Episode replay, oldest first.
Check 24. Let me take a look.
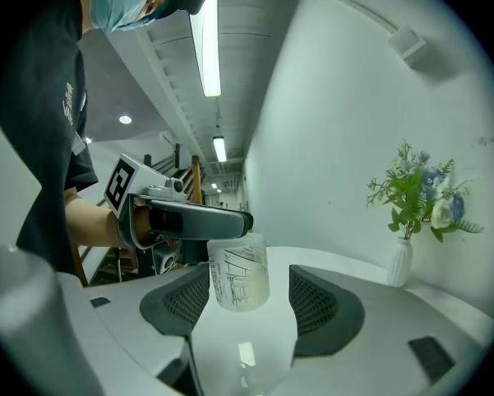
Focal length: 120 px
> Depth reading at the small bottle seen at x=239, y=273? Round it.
0.1 m
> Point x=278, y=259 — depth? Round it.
0.5 m
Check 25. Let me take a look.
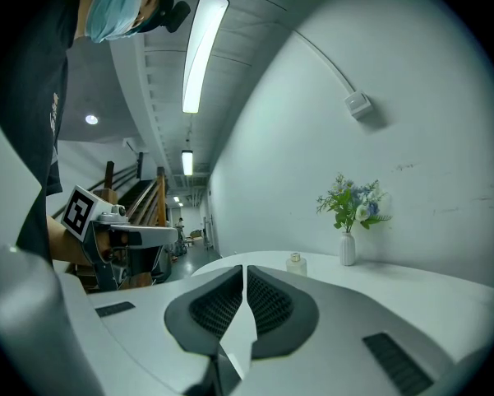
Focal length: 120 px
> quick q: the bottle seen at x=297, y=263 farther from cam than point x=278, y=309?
Yes
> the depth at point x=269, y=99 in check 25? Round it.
0.9 m
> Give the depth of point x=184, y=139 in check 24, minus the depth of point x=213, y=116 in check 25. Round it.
0.4 m
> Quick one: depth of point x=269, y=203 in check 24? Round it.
1.6 m
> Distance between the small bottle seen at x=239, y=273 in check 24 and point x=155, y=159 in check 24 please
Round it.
5.1 m
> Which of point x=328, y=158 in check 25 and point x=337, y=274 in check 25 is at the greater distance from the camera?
Point x=328, y=158 in check 25
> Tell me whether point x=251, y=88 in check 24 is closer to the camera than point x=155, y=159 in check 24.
Yes
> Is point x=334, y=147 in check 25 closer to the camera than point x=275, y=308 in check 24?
No
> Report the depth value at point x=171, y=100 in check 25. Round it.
1.4 m
